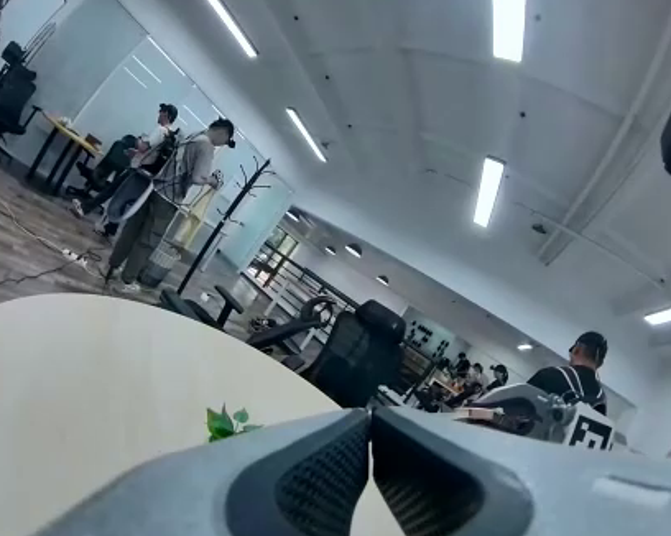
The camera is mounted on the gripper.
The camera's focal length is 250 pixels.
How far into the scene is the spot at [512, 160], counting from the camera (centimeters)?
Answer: 256.6 centimeters
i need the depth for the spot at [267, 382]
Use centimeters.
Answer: 68.9 centimeters
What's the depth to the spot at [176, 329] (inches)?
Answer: 24.9 inches
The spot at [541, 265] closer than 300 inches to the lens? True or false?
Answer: true
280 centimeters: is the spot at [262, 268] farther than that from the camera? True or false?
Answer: true
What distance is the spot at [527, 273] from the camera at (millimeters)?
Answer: 3430 millimeters
